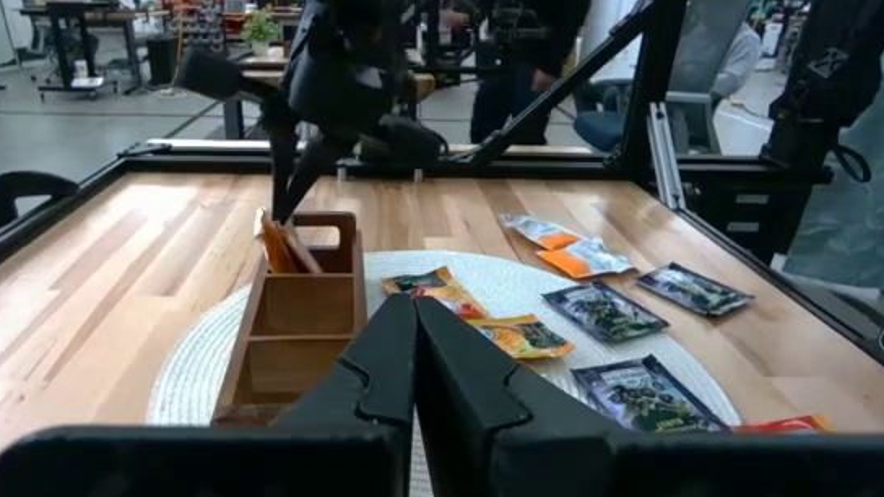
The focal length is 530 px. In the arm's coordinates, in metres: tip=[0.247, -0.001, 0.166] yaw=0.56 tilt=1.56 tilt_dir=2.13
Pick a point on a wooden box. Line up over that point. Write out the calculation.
Wooden box: pixel (306, 307)
Spot straight below the gripper: below the picture
Gap right in the picture: about -0.059 m
Gap up in the picture: about 0.241 m
Picture right, in the arm's axes = (cos(yaw), sin(yaw)) = (cos(0.56), sin(0.56)) = (0.847, 0.531)
Picture up, in the arm's axes = (-sin(yaw), cos(yaw)) = (-0.531, 0.847)
Move = gap right * picture right + gap up * picture up = -0.059 * (0.847, 0.531) + 0.241 * (-0.531, 0.847) = (-0.178, 0.173) m
New position = tip + move = (0.247, -0.001) + (-0.178, 0.173) = (0.069, 0.172) m
Distance to move = sqrt((-0.178)^2 + 0.173^2) = 0.248 m
Lined up to begin with (within 0.02 m)? 0.248 >= 0.02, so no
